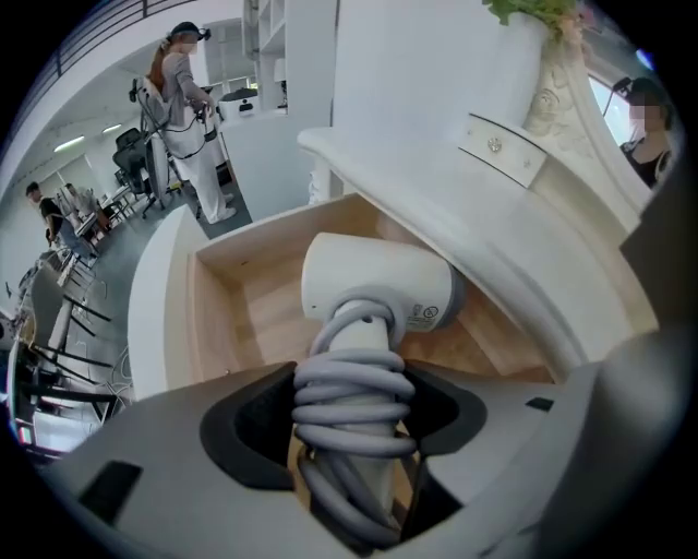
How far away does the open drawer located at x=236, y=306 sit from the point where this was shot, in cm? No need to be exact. About 18 centimeters.
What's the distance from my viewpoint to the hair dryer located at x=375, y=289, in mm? About 89 millimeters.
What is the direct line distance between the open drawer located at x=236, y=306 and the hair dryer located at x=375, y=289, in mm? About 179 millimeters.
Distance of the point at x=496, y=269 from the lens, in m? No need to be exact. About 0.07 meters.
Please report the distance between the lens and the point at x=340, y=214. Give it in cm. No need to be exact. About 20 centimeters.
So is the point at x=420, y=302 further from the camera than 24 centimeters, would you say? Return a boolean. False
